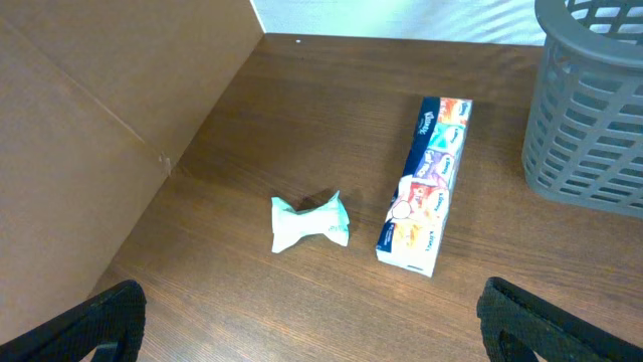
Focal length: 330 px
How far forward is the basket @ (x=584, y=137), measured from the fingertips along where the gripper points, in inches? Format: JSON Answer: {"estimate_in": 8.5}
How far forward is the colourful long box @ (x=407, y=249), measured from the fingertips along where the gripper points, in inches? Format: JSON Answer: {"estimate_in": 10.1}
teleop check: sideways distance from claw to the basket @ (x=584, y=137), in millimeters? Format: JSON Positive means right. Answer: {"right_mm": 243}
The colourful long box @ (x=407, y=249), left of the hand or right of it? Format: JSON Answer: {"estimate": "right"}
